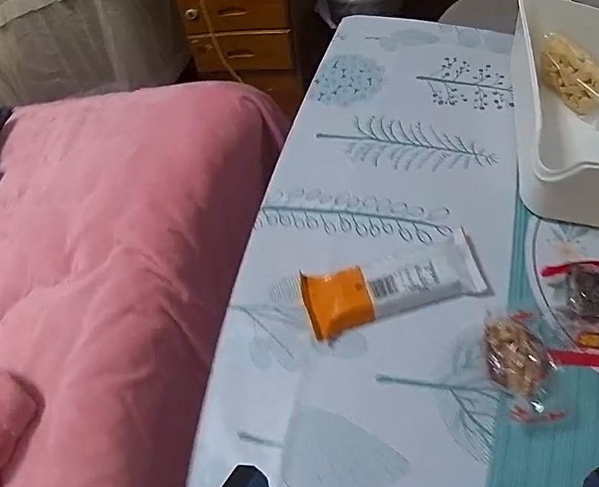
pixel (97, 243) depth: 57.4 centimetres
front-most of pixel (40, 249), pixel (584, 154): Pixel (584, 154)
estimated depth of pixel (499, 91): 43.6 centimetres
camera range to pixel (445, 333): 31.4 centimetres
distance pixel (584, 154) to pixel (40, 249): 66.8 centimetres
